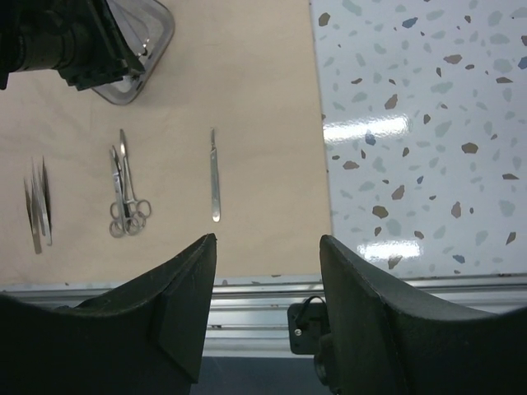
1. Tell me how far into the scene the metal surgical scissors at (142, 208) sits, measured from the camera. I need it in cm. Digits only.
49.9
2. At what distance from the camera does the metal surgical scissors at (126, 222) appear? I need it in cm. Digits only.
50.3
